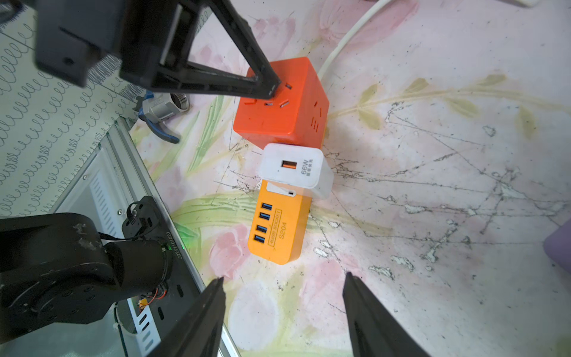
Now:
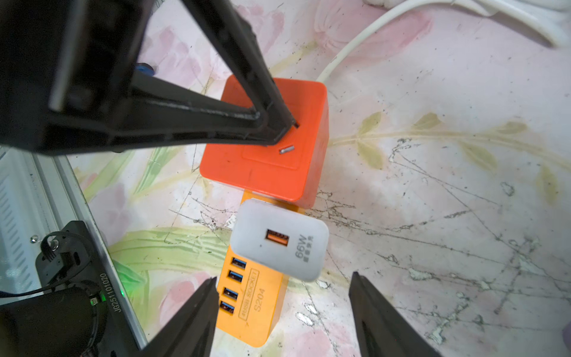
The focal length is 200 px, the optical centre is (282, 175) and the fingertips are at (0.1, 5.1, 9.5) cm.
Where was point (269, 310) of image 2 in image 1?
[290, 237]
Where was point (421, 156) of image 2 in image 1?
[412, 114]
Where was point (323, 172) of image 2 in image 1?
[330, 137]
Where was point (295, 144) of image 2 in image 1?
[289, 100]
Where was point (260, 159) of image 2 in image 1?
[268, 114]
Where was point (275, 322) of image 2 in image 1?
[297, 255]
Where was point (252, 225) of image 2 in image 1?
[272, 160]
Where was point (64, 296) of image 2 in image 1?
[145, 243]
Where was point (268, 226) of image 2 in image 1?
[283, 158]
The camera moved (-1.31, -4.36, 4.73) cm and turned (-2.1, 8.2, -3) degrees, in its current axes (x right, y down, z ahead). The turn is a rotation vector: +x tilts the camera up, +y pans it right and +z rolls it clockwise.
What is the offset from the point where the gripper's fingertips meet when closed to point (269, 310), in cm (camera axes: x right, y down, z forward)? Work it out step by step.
Same point in image 1: (290, 237)
Lens distortion: small
With the camera's turn undone = (290, 237) rotated by (2.1, -8.2, 3) degrees = (258, 229)
Shift in y = 229 - 310 = -81 px
Pixels from centre = 229 - 175 = 54 px
Depth = (focal length · move down - pixels from centre · move ahead) / shift = (200 · (-4.36) - 54 · 4.73) / (-81) = (-872 - 255.42) / (-81) = -1127.42 / (-81) = 13.9 cm
Right of the camera ≈ -0.9 cm
Down from the camera ≈ 8.7 cm
From the fingertips = (right, down, depth) - fingertips = (-0.9, 8.7, 13.9) - (0.1, 5.1, 9.5) = (-1.0, 3.6, 4.4) cm
Between the fingers? no
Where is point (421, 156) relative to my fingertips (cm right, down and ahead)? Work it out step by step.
Same point in image 1: (412, 114)
Lens distortion: small
With the camera's turn undone = (412, 114) rotated by (2.1, -8.2, 3) degrees = (379, 117)
Shift in x = 379 - 421 = -42 px
Pixels from centre = 379 - 282 = 97 px
Depth = (focal length · move right - pixels from centre · move ahead) / shift = (200 · (-1.31) - 97 · 4.73) / (-42) = (-262 - 458.81) / (-42) = -720.81 / (-42) = 17.2 cm
Right of the camera = (x - centre x) · depth / focal length = (421 - 282) · 17.2 / 200 = 12.0 cm
Down from the camera = (y - centre y) · depth / focal length = (156 - 175) · 17.2 / 200 = -1.6 cm
From the fingertips = (right, down, depth) - fingertips = (12.0, -1.6, 17.2) - (0.1, 5.1, 9.5) = (11.9, -6.7, 7.7) cm
Between the fingers? no
